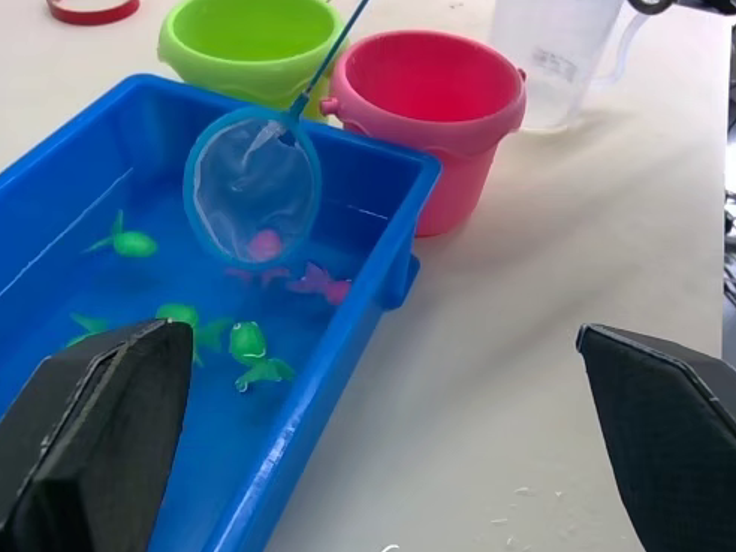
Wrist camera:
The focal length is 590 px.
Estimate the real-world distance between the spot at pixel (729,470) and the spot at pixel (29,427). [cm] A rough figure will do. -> 8 cm.
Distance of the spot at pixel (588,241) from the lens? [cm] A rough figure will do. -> 40 cm.
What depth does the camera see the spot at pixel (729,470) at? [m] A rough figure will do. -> 0.06 m.
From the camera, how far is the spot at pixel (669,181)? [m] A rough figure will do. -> 0.46 m.
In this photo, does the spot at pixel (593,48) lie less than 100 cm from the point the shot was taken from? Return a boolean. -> True
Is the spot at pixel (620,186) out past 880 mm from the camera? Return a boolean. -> False
